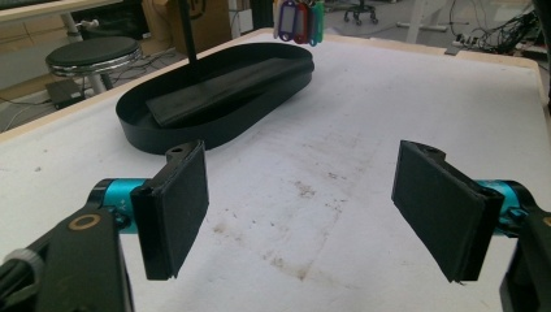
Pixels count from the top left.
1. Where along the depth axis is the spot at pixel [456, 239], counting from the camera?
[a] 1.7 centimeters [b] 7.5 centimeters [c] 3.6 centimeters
[b] 7.5 centimeters
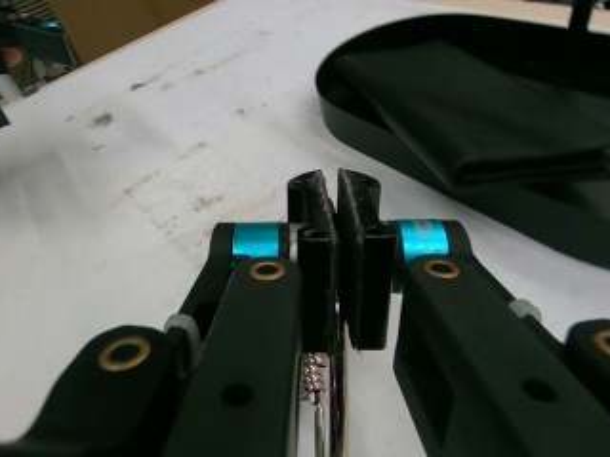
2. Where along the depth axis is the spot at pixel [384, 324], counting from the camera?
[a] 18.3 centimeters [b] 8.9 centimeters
[b] 8.9 centimeters
